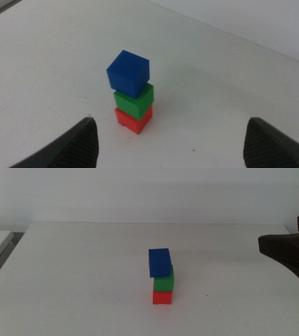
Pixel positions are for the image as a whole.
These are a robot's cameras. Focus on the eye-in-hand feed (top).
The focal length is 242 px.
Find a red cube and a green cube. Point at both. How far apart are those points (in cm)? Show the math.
Red cube: at (132, 120), depth ≈ 43.0 cm
Green cube: at (135, 102), depth ≈ 39.3 cm
Offset in the image plane ≈ 3.7 cm
Depth offset = 43.0 − 39.3 = 3.7 cm
Distance = √(offset in the image plane² + depth offset²) = √(3.7² + 3.7²) = 5.2 cm
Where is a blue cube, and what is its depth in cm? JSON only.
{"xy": [128, 71], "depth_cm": 36.9}
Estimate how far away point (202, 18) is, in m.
0.655
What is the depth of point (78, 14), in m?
0.686
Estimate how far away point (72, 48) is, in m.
0.599
